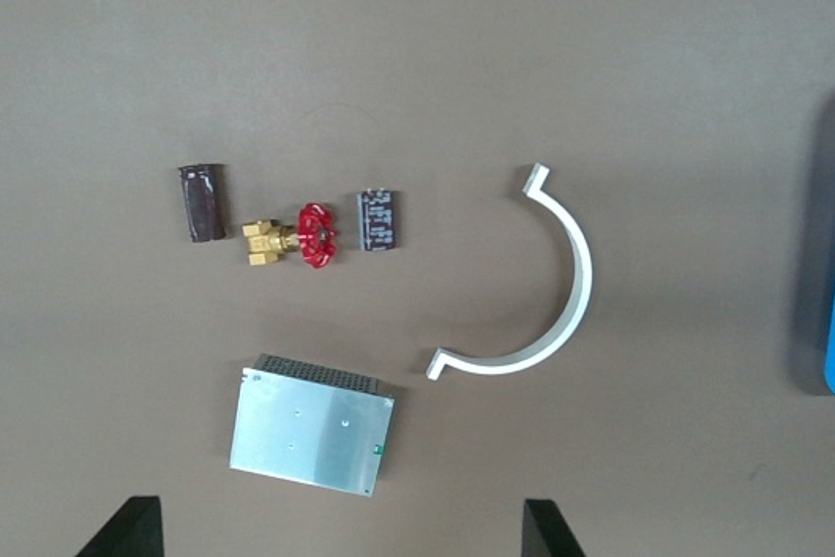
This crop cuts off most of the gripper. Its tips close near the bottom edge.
Prompt: The white curved clamp: does the gripper go up or down in its camera picture to point straight at it?
Response: up

Prompt: What's the planar correction from the current tool axis to the dark cylindrical capacitor? Answer in millimeters. No need to be exact. Leave out the unit. Positive means right and up.
Response: (-133, 130)

Prompt: For alignment with the white curved clamp, would you move the gripper left or right?
Response: right

